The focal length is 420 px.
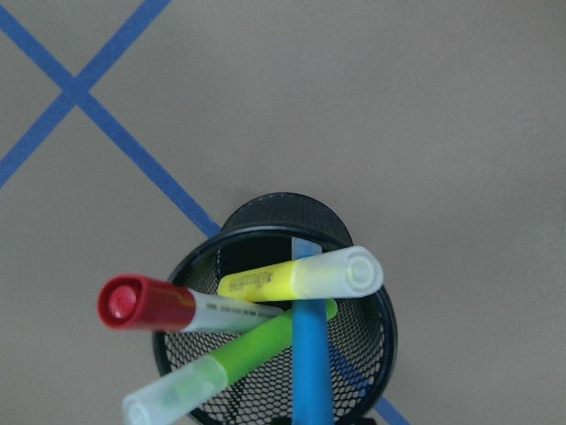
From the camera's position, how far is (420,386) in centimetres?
26.0

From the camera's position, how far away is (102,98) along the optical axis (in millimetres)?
236

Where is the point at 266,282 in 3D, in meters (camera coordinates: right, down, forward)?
(-0.007, 0.029, 0.179)

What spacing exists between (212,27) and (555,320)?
257 millimetres

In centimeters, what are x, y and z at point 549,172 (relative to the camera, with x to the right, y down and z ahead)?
(14.7, -2.2, 23.2)

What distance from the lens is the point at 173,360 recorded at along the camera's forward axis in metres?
0.166

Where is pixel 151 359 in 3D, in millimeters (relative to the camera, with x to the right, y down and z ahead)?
(-82, 92, 265)

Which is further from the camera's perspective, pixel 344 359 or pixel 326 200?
pixel 326 200

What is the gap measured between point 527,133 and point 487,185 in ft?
0.113

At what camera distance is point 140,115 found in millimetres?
236

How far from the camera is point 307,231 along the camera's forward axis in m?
0.148

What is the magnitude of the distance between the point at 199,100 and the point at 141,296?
14.3 cm

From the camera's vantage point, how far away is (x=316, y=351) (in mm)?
169

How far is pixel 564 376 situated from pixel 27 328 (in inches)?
13.07

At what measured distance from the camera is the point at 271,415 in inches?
7.17

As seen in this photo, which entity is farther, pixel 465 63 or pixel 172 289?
pixel 465 63

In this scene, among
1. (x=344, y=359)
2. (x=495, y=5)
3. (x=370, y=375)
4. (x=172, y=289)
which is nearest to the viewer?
(x=172, y=289)

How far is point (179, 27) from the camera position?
22.7 centimetres

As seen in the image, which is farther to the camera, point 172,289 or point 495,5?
point 495,5

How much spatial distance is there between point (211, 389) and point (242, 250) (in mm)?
96

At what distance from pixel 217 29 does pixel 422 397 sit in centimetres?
24.7

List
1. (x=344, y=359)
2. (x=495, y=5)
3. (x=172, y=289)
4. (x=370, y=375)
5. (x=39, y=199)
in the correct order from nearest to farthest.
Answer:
(x=172, y=289)
(x=370, y=375)
(x=344, y=359)
(x=495, y=5)
(x=39, y=199)

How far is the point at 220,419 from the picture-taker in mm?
168
